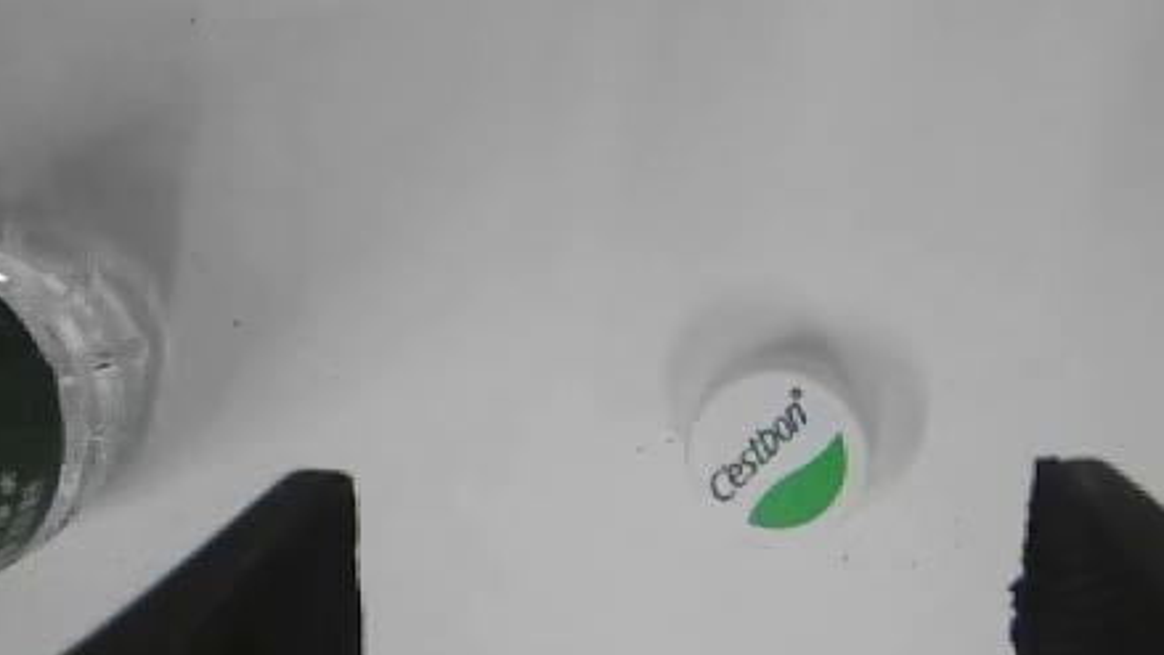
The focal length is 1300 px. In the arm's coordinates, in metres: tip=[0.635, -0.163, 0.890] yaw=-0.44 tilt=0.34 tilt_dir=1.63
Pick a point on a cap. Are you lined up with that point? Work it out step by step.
Cap: pixel (778, 452)
Going straight down, the gripper lands at: (774, 375)
Offset right in the picture ≈ 0.001 m
Offset up in the picture ≈ -0.012 m
Picture right, in the arm's axes = (cos(yaw), sin(yaw)) = (cos(-0.44), sin(-0.44)) = (0.905, -0.426)
Picture up, in the arm's axes = (-sin(yaw), cos(yaw)) = (0.426, 0.905)
Move = offset right × picture right + offset up × picture up = 0.001 × (0.905, -0.426) + (-0.012) × (0.426, 0.905) = (-0.004, -0.011) m
New position = tip + move = (0.635, -0.163) + (-0.004, -0.011) = (0.631, -0.174) m
Distance to move = √((-0.004)² + (-0.011)²) = 0.012 m
Lined up (within 0.02 m)? 0.012 < 0.02, so yes
